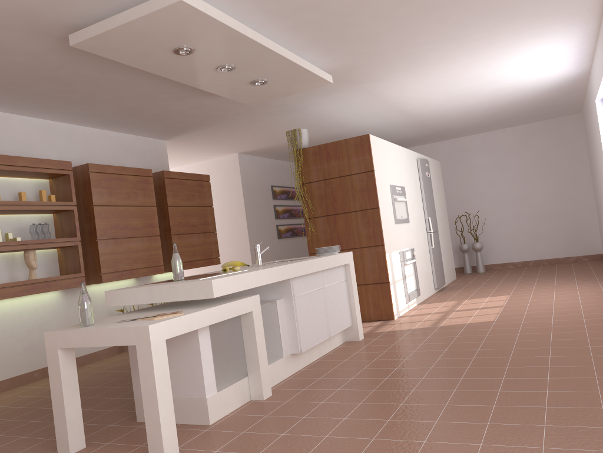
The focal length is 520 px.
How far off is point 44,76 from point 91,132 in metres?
1.68

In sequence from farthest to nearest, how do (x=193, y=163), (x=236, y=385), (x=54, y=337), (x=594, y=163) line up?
(x=193, y=163)
(x=594, y=163)
(x=236, y=385)
(x=54, y=337)

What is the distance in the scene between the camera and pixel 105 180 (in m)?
5.36

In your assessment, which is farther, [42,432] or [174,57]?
[174,57]

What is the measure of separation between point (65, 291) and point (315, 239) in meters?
2.65

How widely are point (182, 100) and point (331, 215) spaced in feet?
6.57

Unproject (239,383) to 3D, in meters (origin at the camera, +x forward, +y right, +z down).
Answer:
(3.20, -0.38, 0.96)

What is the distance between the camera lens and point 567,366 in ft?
10.2

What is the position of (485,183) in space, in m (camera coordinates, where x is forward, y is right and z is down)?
(9.56, 3.37, -0.78)

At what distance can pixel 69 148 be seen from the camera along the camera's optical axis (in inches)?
215

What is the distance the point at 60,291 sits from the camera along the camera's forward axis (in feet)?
16.9

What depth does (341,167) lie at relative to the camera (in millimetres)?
5744

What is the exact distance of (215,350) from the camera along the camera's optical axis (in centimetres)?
302

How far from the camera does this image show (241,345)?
10.7 ft

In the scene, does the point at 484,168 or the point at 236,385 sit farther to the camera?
the point at 484,168

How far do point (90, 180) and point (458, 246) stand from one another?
6885 millimetres

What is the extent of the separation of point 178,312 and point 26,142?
10.7 feet

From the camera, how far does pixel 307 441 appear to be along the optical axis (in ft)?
8.11

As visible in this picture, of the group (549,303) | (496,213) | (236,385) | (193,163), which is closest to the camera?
(236,385)

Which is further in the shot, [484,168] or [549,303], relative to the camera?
[484,168]

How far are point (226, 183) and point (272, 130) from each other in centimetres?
176

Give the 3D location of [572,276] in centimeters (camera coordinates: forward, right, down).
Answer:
(716, 371, 68)

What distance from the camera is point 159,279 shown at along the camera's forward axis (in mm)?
6409
